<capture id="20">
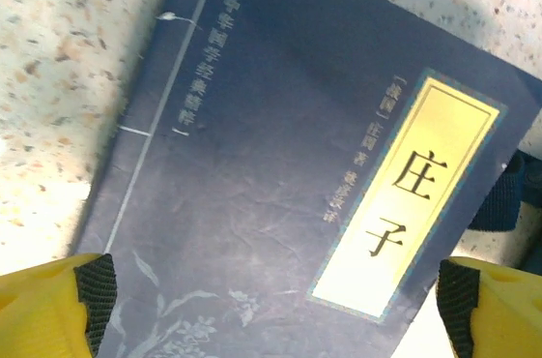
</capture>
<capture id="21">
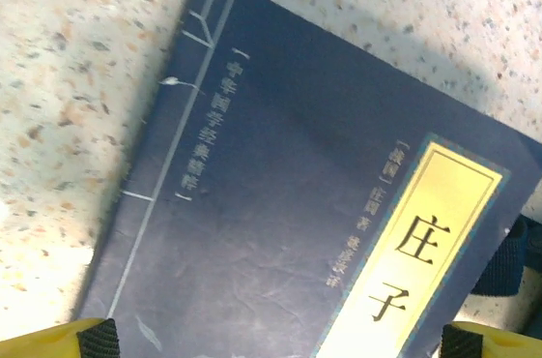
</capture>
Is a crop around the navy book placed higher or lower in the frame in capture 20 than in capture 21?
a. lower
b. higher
b
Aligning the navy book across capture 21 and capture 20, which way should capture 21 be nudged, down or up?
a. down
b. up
b
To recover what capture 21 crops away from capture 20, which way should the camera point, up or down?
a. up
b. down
b
